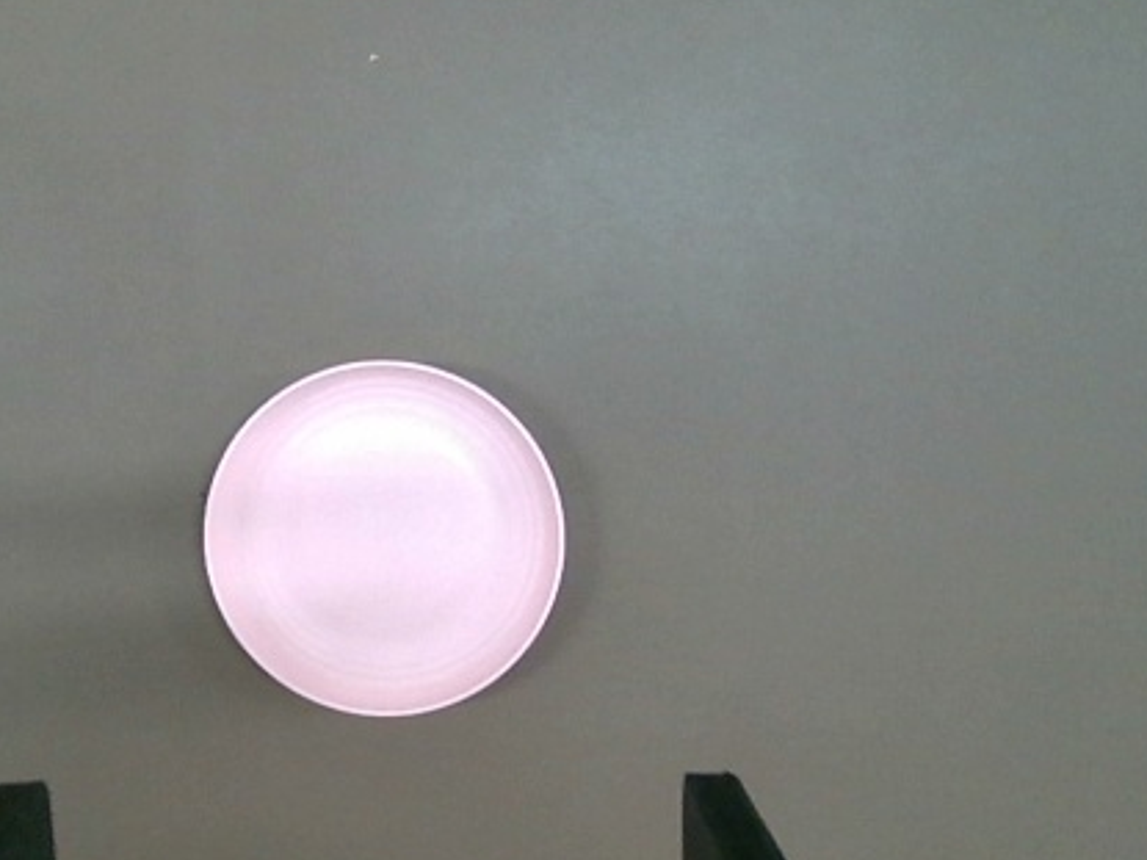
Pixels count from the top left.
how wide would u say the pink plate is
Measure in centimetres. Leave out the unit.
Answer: 19.7
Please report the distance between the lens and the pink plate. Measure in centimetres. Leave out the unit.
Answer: 59.8
